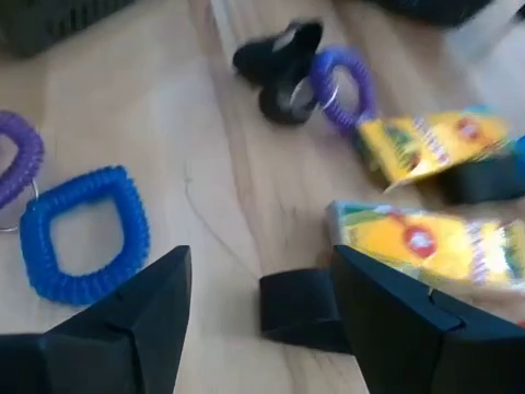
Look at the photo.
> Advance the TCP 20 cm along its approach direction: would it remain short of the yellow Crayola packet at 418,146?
no
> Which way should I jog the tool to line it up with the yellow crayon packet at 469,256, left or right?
right
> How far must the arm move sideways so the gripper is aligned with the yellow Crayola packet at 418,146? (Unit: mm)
right 82 mm
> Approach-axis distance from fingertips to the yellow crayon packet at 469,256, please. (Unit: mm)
36 mm
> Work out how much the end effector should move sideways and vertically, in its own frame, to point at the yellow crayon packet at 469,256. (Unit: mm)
right 90 mm, down 21 mm
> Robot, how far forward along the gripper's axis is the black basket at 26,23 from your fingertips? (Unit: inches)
2.9 in
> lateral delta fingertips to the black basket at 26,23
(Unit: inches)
left 4.0 in
